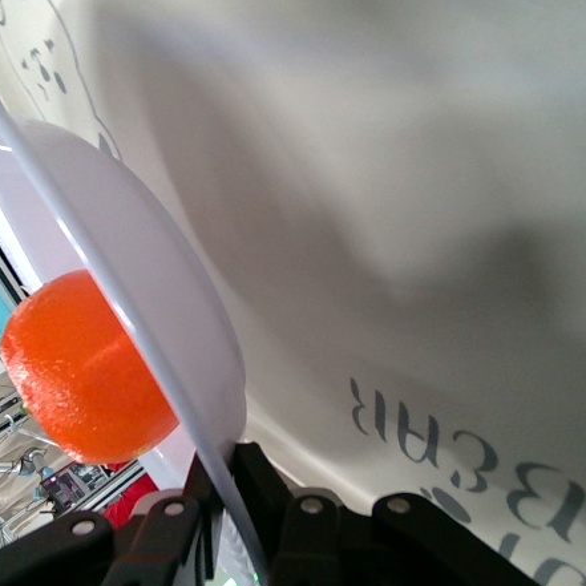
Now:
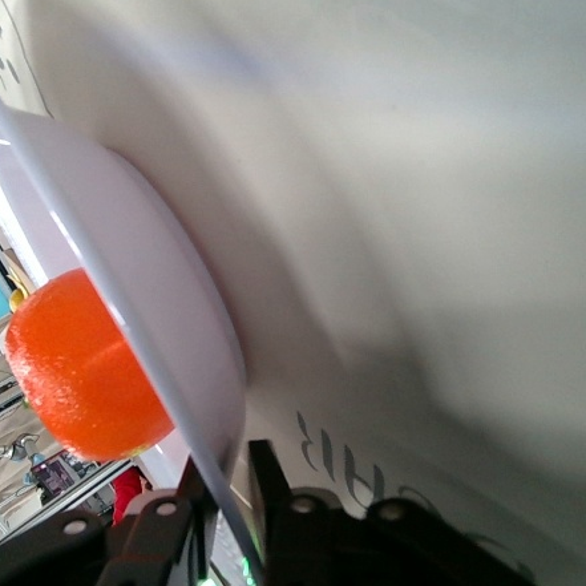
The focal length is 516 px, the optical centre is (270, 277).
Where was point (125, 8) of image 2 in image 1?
[201, 19]
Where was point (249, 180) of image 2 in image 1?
[318, 163]
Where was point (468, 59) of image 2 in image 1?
[536, 47]
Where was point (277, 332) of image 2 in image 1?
[335, 302]
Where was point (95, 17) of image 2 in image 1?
[165, 28]
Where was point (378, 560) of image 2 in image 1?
on the gripper
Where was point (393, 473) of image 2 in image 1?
[449, 420]
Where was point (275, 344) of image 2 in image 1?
[333, 314]
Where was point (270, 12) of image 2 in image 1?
[354, 18]
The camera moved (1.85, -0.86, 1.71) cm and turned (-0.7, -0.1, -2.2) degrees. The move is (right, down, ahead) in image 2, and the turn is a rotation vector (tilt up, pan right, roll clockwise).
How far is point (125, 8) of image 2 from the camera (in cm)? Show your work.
Match in image 1: (201, 19)
Lens distortion: small
Without the rotation = (201, 19) rotated by (0.7, 0.1, 2.2) degrees = (212, 9)
Shift in x = 212 - 125 = 87 px
Pixels from centre = 212 - 270 = -58 px
Depth = (focal length * move right - pixels from centre * move ahead) / shift = (516 * 1.85 - (-58) * 1.71) / 87 = (954.6 - (-99.18)) / 87 = 1053.78 / 87 = 12.1 cm
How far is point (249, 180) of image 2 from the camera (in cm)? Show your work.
Match in image 1: (318, 163)
Lens distortion: small
Without the rotation = (318, 163) rotated by (0.7, 0.1, 2.2) degrees = (324, 158)
Shift in x = 324 - 249 = 75 px
Pixels from centre = 324 - 270 = 54 px
Depth = (focal length * move right - pixels from centre * move ahead) / shift = (516 * 1.85 - 54 * 1.71) / 75 = (954.6 - 92.34) / 75 = 862.26 / 75 = 11.5 cm
